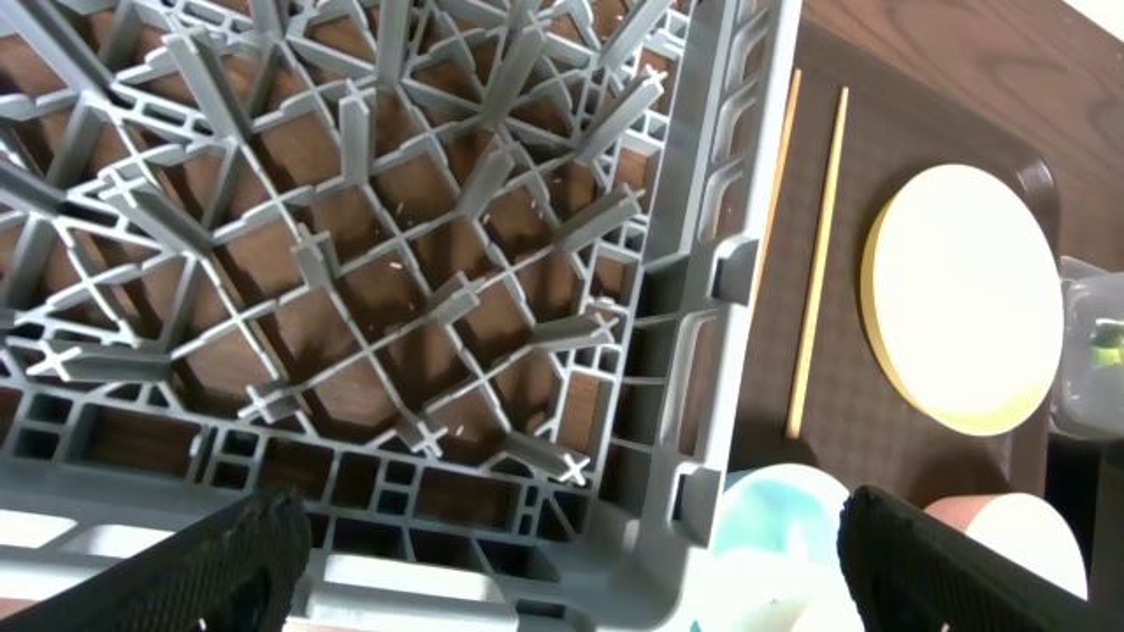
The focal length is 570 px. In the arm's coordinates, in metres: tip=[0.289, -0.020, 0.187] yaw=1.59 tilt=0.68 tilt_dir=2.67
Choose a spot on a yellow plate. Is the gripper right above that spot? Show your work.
Yellow plate: at (958, 283)
Spot straight below the gripper: (425, 439)
Error right in the image ≈ 0.371 m
Error up in the image ≈ 0.101 m
Image right, in the arm's axes = (cos(yaw), sin(yaw)) = (cos(1.59), sin(1.59)) = (-0.019, 1.000)
Image up, in the arm's axes = (-sin(yaw), cos(yaw)) = (-1.000, -0.019)
Move = error right × image right + error up × image up = 0.371 × (-0.019, 1.000) + 0.101 × (-1.000, -0.019) = (-0.108, 0.369) m
Target = tip + move = (0.289, -0.020) + (-0.108, 0.369) = (0.181, 0.349) m
Distance to move = √((-0.108)² + 0.369²) = 0.384 m
Lined up (within 0.02 m)? 0.384 ≥ 0.02, so no
